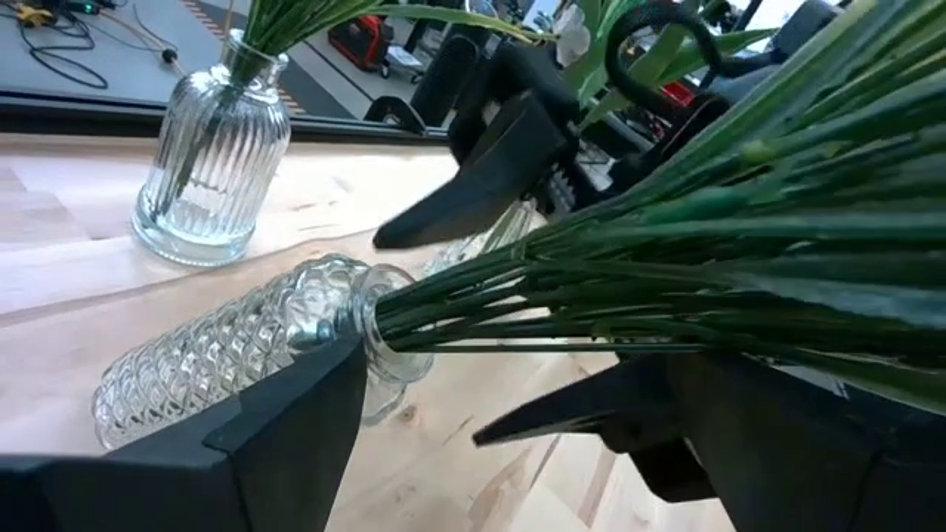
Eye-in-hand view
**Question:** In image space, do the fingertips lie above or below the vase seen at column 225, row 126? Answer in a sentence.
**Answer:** The fingertips appear below the vase seen at column 225, row 126 in the image.

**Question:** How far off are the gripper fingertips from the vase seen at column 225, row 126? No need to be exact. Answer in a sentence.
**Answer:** The vase seen at column 225, row 126 sits 9in from the gripper's fingertips.

